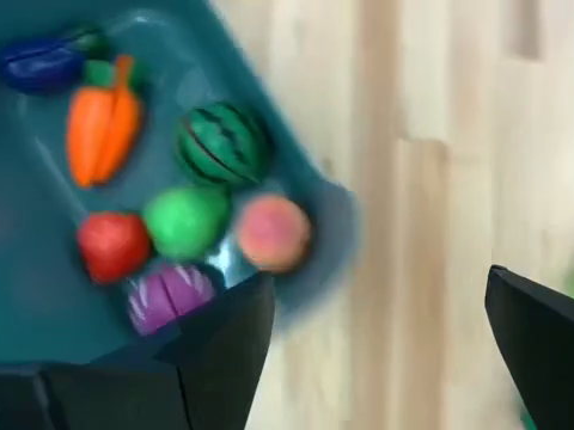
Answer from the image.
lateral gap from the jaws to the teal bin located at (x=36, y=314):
left: 17.8 centimeters
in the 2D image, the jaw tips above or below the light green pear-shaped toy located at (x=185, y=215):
below
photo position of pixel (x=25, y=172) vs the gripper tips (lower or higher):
higher
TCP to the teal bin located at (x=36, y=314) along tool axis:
8.2 centimeters
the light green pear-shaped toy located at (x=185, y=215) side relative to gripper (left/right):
left
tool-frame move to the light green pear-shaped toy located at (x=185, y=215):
left: 11.3 centimeters, down: 2.9 centimeters and forward: 14.2 centimeters
